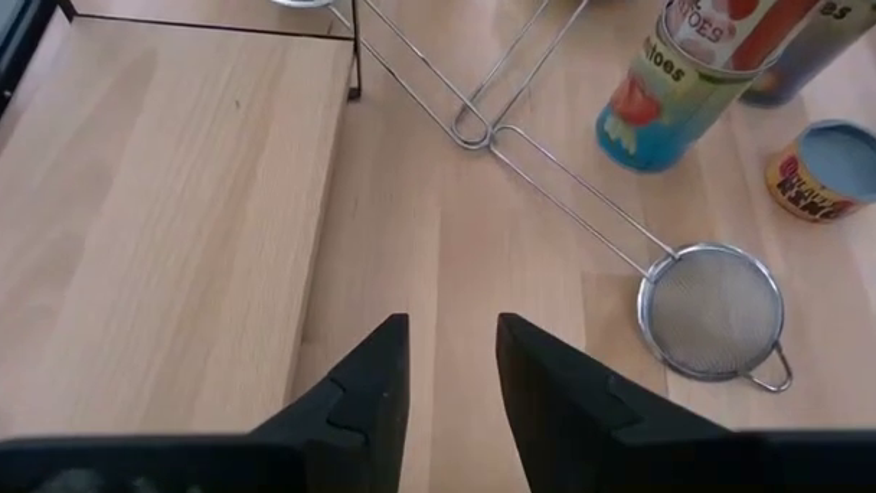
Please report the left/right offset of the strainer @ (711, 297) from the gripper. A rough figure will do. right 162 mm
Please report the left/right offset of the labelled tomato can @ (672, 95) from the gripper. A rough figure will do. right 141 mm
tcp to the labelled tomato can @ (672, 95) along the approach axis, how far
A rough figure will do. 198 mm
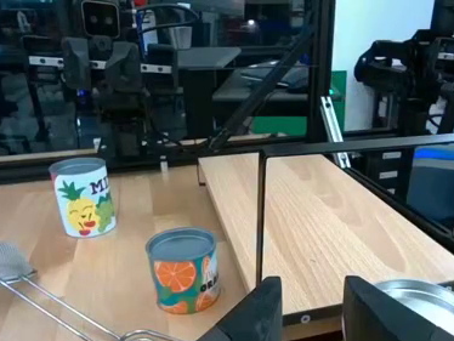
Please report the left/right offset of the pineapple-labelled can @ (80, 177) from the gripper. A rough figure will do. left 239 mm
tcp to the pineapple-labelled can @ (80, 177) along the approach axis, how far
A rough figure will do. 353 mm
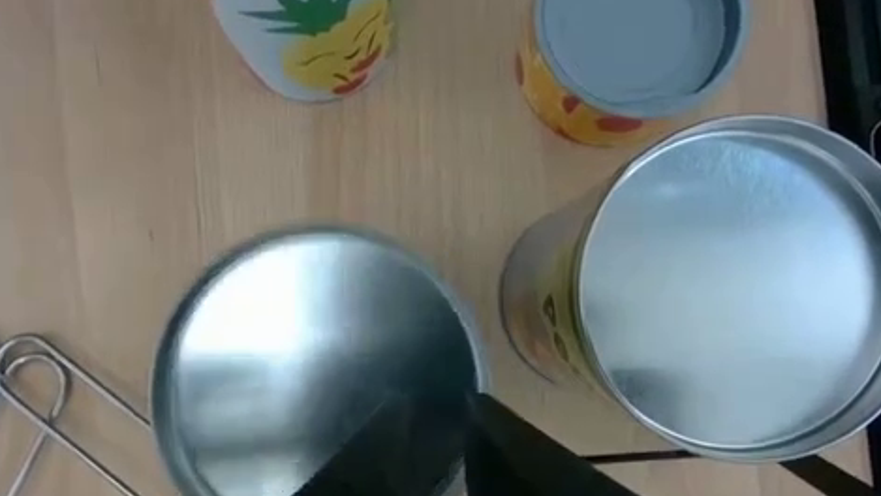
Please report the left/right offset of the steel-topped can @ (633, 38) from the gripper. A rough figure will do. right 70 mm
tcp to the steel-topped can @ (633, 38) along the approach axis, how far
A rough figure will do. 112 mm
